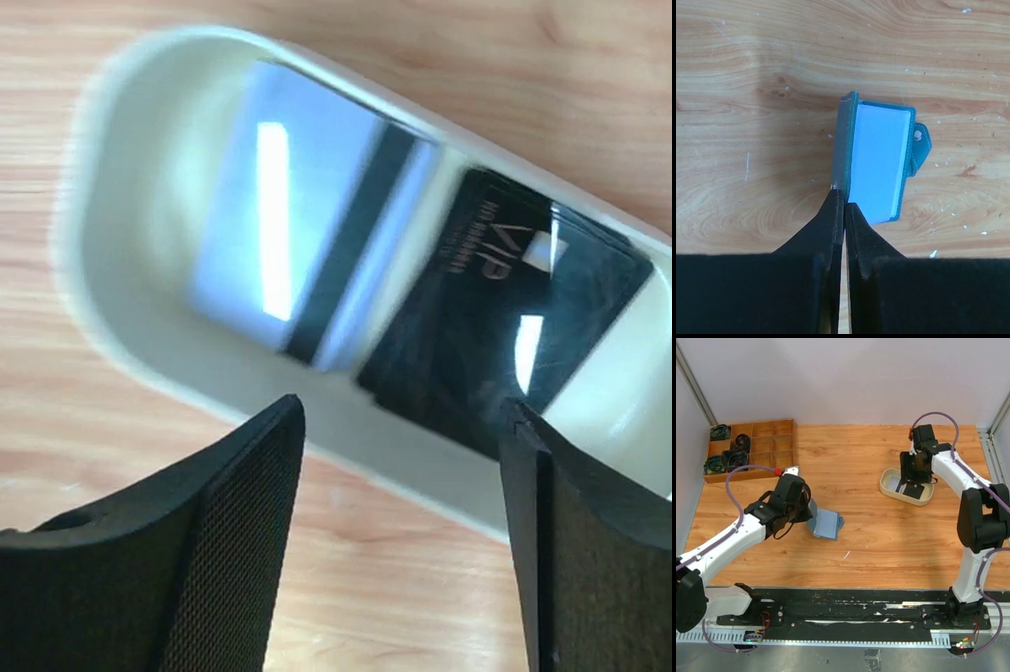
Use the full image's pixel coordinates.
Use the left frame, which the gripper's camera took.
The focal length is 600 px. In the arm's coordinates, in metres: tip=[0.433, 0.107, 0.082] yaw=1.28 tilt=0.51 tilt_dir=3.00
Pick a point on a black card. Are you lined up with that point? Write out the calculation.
Black card: pixel (496, 314)
Going straight down, the gripper lands at: (421, 332)
Gap right in the picture ≈ 0.024 m
Gap up in the picture ≈ 0.007 m
Picture right, in the arm's axes = (cos(yaw), sin(yaw)) = (cos(1.28), sin(1.28)) = (0.287, 0.958)
Picture up, in the arm's axes = (-sin(yaw), cos(yaw)) = (-0.958, 0.287)
Move = gap right * picture right + gap up * picture up = 0.024 * (0.287, 0.958) + 0.007 * (-0.958, 0.287) = (0.000, 0.025) m
Target = tip + move = (0.433, 0.107) + (0.000, 0.025) = (0.433, 0.132) m
Length of the move = sqrt(0.000^2 + 0.025^2) = 0.025 m
Lined up (within 0.02 m)? 0.025 >= 0.02, so no
